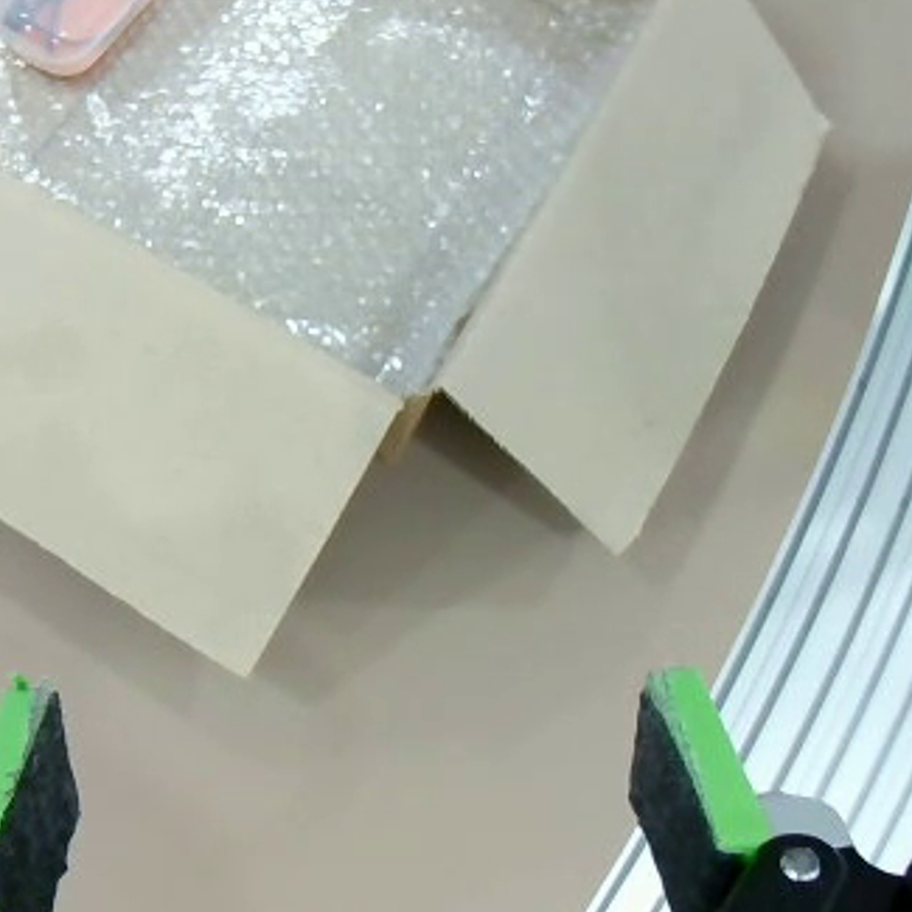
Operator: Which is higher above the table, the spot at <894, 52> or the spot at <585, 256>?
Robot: The spot at <585, 256> is higher.
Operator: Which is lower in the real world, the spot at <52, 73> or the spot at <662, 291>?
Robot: The spot at <52, 73> is lower.
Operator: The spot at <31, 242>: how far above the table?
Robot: It's 94 mm up.
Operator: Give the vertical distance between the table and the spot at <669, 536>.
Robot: Its height is 0 mm.
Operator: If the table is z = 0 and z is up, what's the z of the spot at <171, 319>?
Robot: It's 96 mm up.
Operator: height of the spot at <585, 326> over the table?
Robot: Its height is 88 mm.
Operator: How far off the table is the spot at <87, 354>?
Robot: It's 79 mm up.
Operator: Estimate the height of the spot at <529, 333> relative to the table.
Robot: It's 101 mm up.
